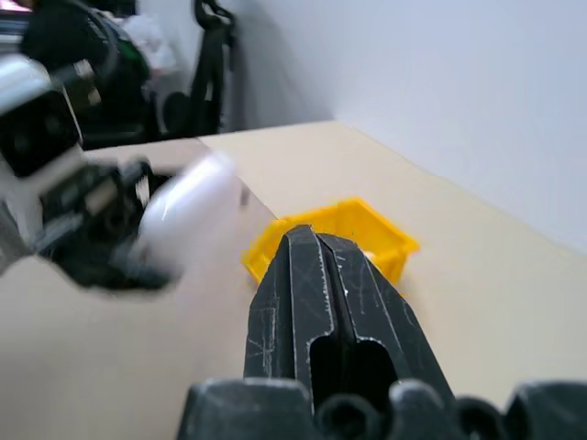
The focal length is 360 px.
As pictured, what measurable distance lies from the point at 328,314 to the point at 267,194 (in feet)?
1.842

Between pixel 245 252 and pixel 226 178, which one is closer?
pixel 226 178

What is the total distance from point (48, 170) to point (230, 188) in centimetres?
9.6

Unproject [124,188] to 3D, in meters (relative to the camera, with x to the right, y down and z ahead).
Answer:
(-0.091, -0.017, 0.200)

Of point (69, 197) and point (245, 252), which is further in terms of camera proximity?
point (245, 252)

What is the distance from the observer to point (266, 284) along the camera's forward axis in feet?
0.230

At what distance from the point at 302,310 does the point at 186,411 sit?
24 mm

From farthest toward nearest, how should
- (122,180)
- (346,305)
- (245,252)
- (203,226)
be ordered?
(245,252), (122,180), (203,226), (346,305)

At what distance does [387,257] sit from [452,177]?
407 mm

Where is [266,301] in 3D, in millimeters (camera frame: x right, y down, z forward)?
(-4, 15, 66)

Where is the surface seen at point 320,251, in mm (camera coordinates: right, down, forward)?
(7, 7, 76)

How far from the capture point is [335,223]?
1.542 feet

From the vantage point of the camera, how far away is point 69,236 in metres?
0.176

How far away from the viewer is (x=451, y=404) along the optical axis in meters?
0.049

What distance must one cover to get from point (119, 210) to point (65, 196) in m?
0.027

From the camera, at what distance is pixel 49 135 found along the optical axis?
17.7 cm

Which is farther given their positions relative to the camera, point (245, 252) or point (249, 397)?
point (245, 252)

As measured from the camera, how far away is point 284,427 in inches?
1.72

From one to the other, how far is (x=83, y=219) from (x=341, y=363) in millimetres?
167

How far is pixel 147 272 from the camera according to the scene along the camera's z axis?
0.158 m

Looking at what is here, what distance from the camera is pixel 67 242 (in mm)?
176

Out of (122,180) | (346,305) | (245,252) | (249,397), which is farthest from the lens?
(245,252)

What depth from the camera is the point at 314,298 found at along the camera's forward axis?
0.210ft
